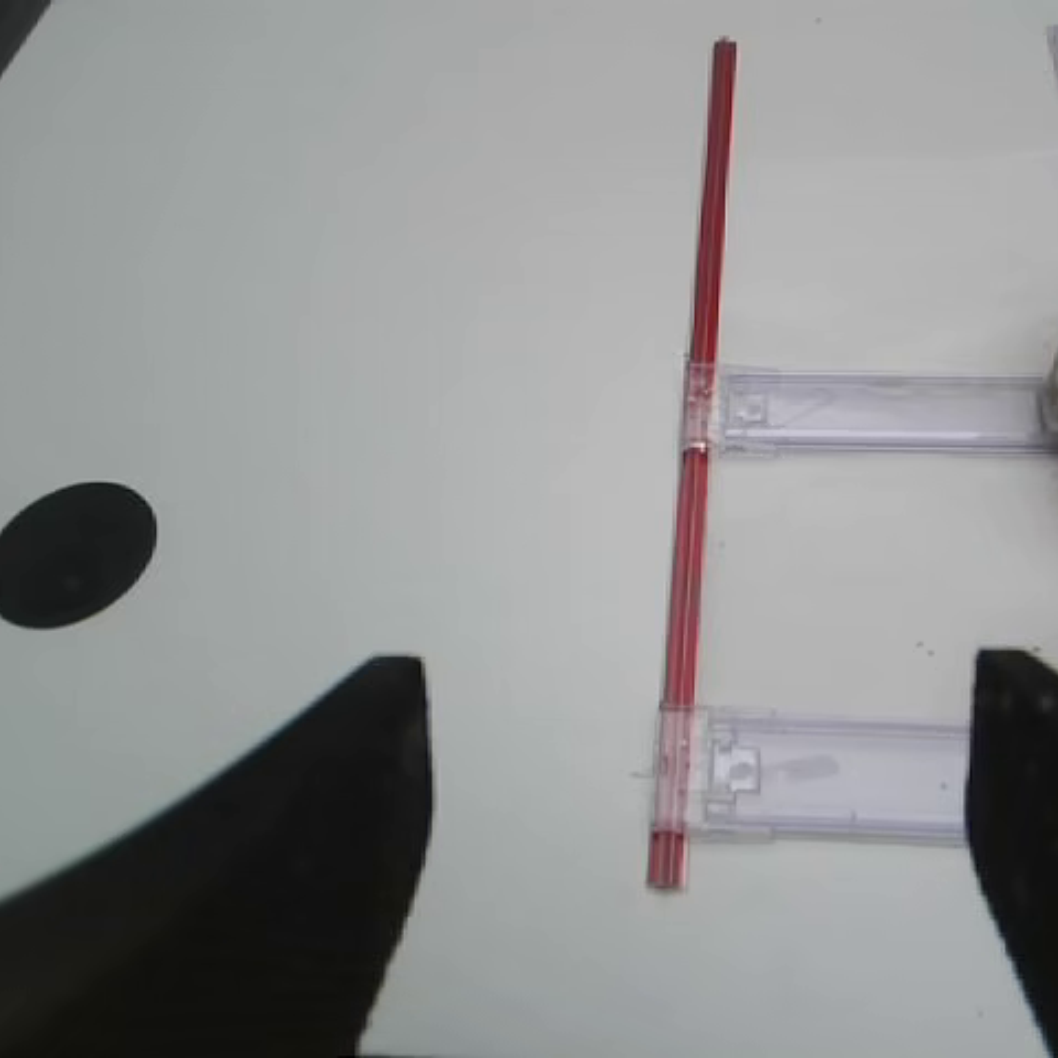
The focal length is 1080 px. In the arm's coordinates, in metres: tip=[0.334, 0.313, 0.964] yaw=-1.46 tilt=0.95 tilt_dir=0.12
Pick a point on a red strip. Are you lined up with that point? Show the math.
Red strip: pixel (697, 444)
Spot straight below the gripper: (705, 999)
Error right in the picture ≈ 0.001 m
Error up in the picture ≈ 0.187 m
Picture right, in the arm's axes = (cos(yaw), sin(yaw)) = (cos(-1.46), sin(-1.46)) = (0.111, -0.994)
Picture up, in the arm's axes = (-sin(yaw), cos(yaw)) = (0.994, 0.111)
Move = error right × picture right + error up × picture up = 0.001 × (0.111, -0.994) + 0.187 × (0.994, 0.111) = (0.186, 0.020) m
Target = tip + move = (0.334, 0.313) + (0.186, 0.020) = (0.520, 0.333) m
Distance to move = √(0.186² + 0.020²) = 0.187 m
Lined up (within 0.02 m)? 0.187 ≥ 0.02, so no
